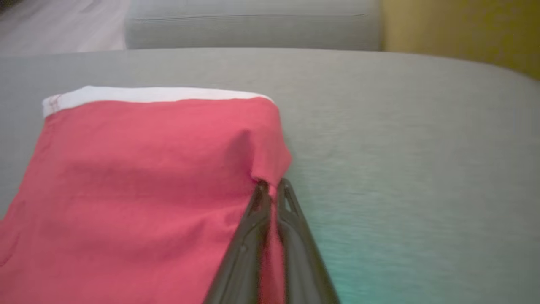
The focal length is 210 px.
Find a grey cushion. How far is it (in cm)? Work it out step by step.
Position in the image: (167, 23)
Edge pixels: (125, 25), (379, 25)
Span in pixels = 379 - 125 = 254 px
True span ≈ 53.6 cm
Depth = focal length * true span / span in pixels = 210 * 53.6 / 254 = 44.3 cm
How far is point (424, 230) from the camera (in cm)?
14.2
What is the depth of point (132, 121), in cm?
17.7
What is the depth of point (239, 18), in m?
0.40
